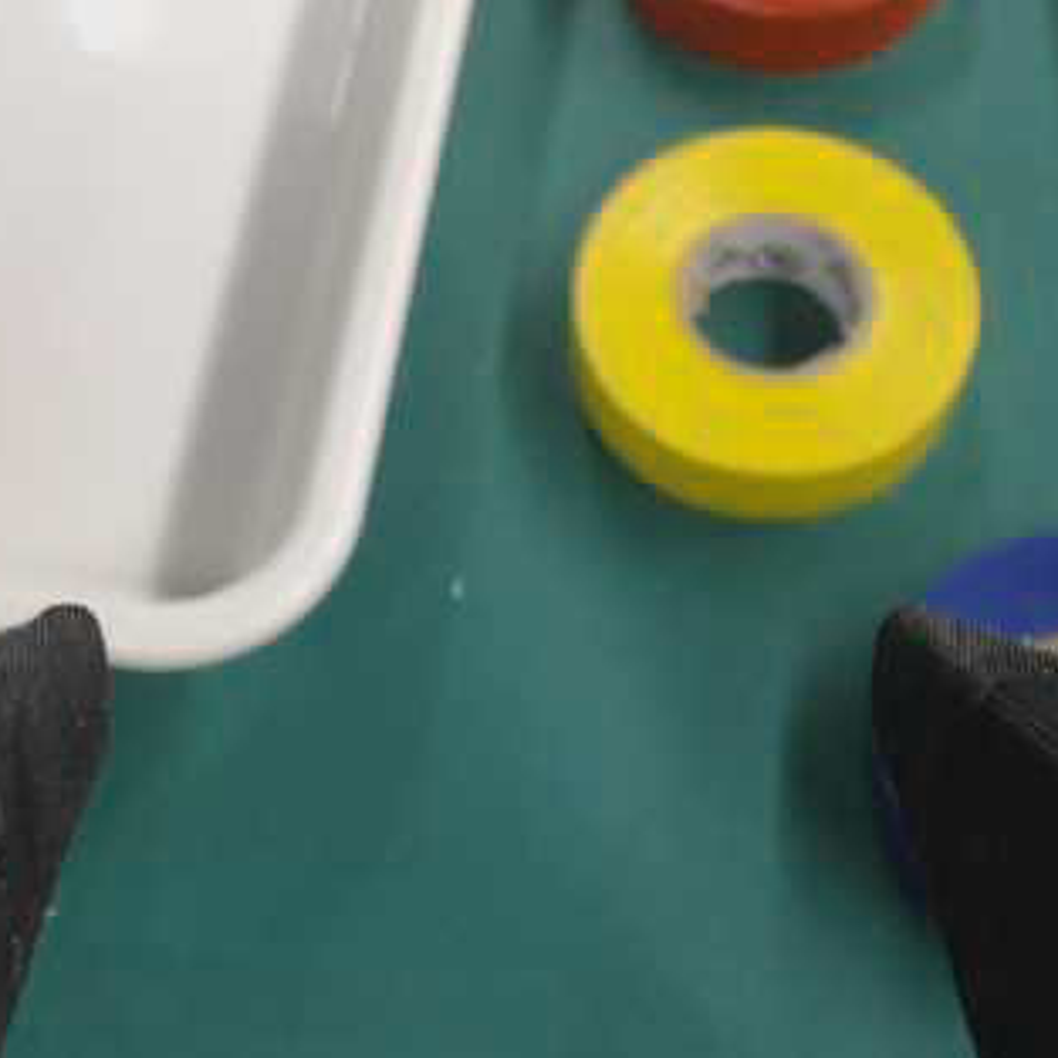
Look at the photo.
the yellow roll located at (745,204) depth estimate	40 centimetres
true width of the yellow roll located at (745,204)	7 centimetres
